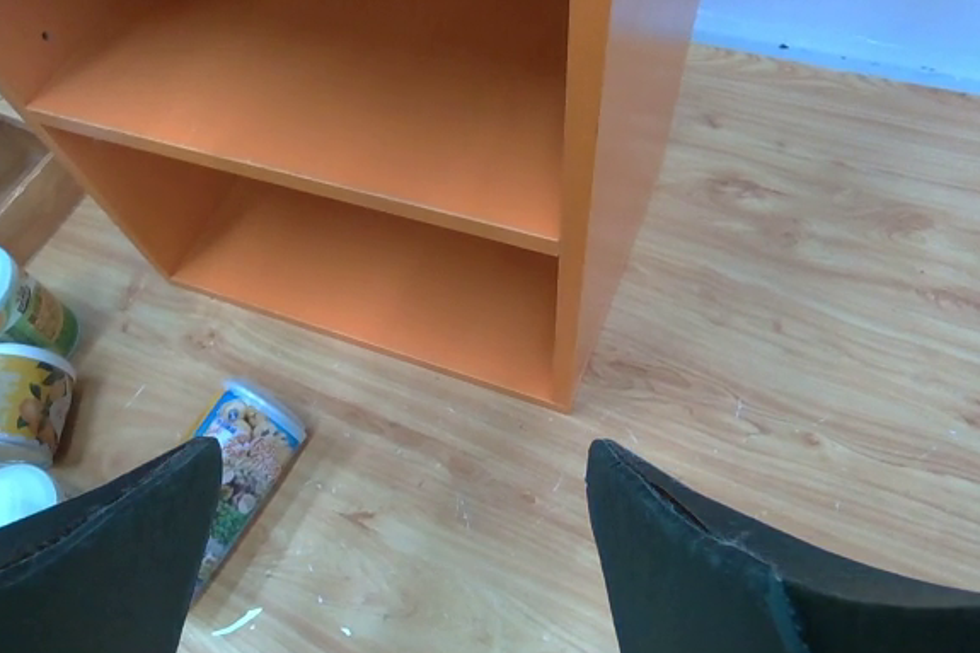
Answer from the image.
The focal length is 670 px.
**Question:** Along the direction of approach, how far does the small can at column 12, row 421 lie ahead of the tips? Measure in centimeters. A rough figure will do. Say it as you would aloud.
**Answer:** eighteen centimetres

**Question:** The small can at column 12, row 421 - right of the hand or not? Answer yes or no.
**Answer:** no

